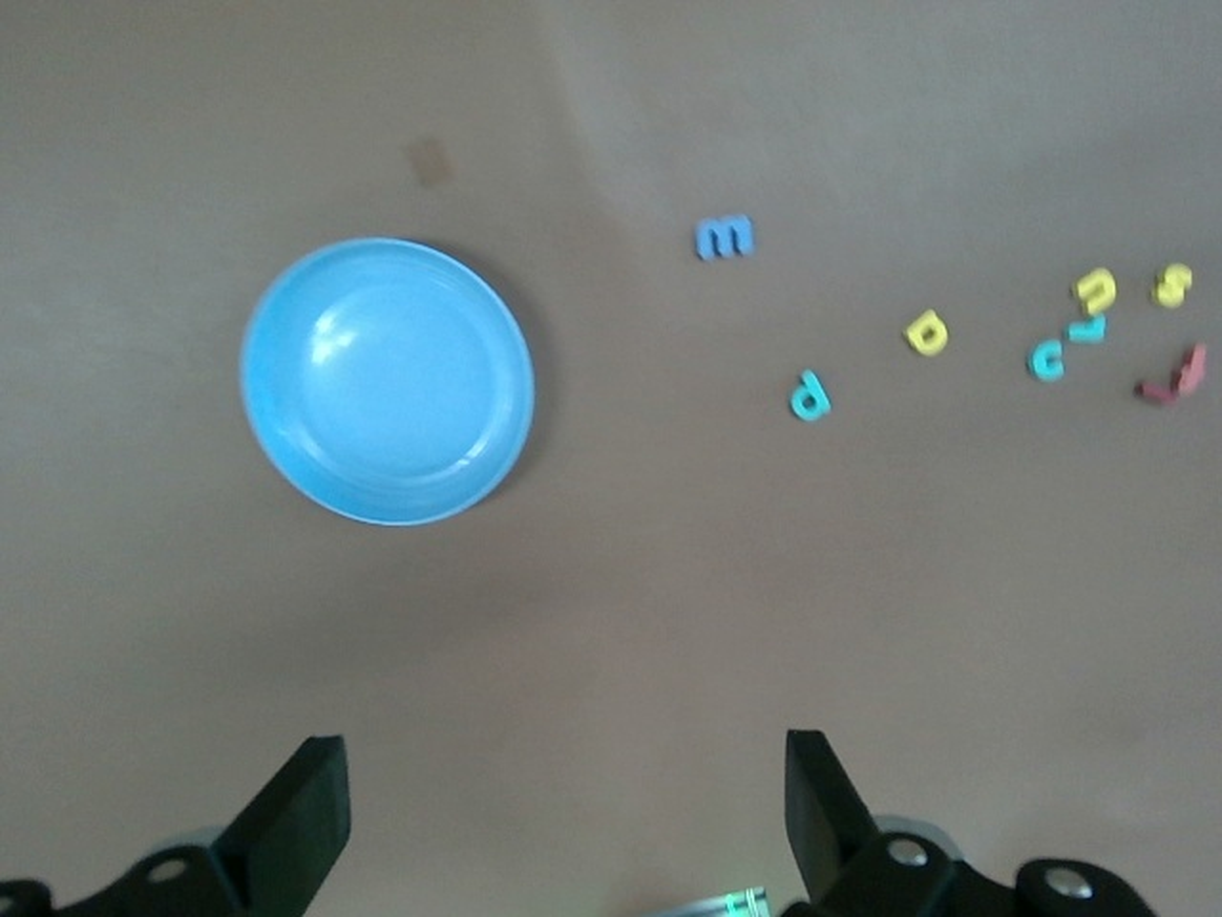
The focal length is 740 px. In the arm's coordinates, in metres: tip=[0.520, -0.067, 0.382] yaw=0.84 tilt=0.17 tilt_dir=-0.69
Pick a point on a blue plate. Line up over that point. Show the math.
Blue plate: at (388, 379)
Spot straight below the gripper: (597, 418)
Offset right in the image ≈ -0.148 m
Offset up in the image ≈ 0.033 m
Image right, in the arm's axes = (cos(yaw), sin(yaw)) = (cos(0.84), sin(0.84)) = (0.667, 0.745)
Image up, in the arm's axes = (-sin(yaw), cos(yaw)) = (-0.745, 0.667)
Move = offset right × image right + offset up × image up = -0.148 × (0.667, 0.745) + 0.033 × (-0.745, 0.667) = (-0.123, -0.088) m
Target = tip + move = (0.520, -0.067) + (-0.123, -0.088) = (0.397, -0.155) m
Distance to move = √((-0.123)² + (-0.088)²) = 0.151 m
Lined up before moving (within 0.02 m)? 0.151 ≥ 0.02, so no
